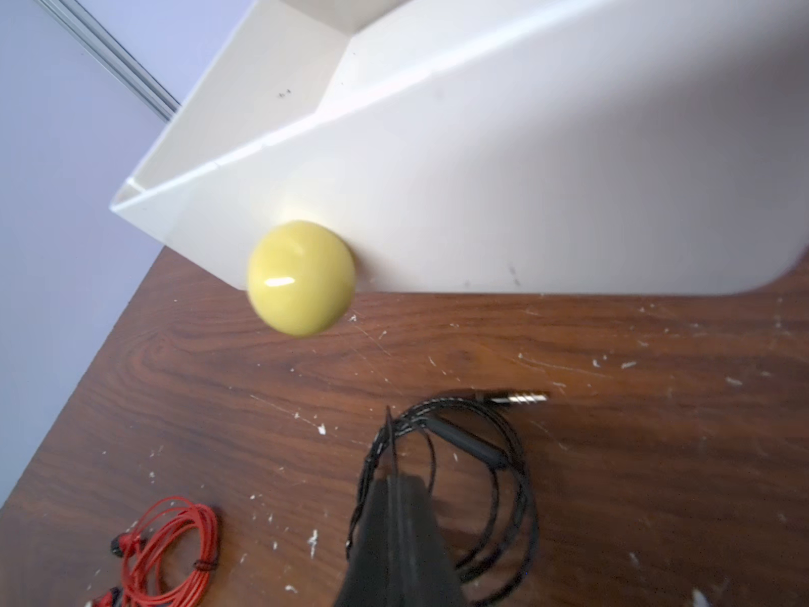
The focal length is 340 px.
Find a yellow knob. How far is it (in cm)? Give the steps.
Pixel: (301, 279)
Endpoints: (269, 325), (331, 232)
Apparent span = sqrt((331 - 269)^2 + (325 - 232)^2) = 112 px
Real span: about 2.9 cm
Distance from the camera = focal length * real span / apparent span = 340 * 2.9 / 112 = 8.8 cm
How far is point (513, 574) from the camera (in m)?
0.117
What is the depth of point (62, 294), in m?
0.494
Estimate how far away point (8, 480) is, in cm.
43.8
